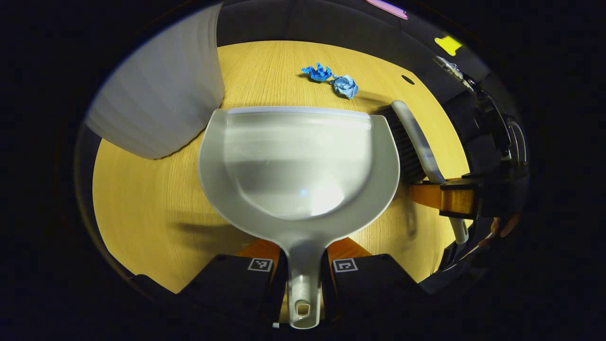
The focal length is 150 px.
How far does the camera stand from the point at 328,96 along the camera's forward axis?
0.20 metres

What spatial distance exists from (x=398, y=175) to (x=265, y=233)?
13.0 cm

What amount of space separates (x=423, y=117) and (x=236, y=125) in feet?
1.19

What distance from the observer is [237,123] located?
0.497ft

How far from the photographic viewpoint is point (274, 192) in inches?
5.71

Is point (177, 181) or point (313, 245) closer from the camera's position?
point (313, 245)

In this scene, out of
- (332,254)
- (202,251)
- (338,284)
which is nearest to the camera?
(338,284)

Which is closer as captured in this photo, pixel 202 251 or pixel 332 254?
pixel 332 254

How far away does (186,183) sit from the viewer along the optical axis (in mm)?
138

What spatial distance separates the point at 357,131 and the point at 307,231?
132mm

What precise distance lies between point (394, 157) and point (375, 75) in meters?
0.27

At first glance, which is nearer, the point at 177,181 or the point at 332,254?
the point at 332,254

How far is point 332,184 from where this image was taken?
5.91 inches

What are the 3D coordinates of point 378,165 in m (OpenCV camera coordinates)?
(0.082, -0.009, 0.149)

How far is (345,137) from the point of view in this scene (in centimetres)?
16.0

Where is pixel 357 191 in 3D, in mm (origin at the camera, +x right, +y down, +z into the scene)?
(57, 21, 149)

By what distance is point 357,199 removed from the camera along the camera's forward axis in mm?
143

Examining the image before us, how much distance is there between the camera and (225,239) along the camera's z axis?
128 mm

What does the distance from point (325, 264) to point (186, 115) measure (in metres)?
0.19

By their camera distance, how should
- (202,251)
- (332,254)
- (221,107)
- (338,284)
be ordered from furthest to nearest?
1. (221,107)
2. (202,251)
3. (332,254)
4. (338,284)

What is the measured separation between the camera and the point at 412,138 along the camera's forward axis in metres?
0.15

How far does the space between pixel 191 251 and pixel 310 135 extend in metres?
0.21

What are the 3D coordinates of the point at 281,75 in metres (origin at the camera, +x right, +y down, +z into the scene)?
(-0.035, -0.187, 0.203)
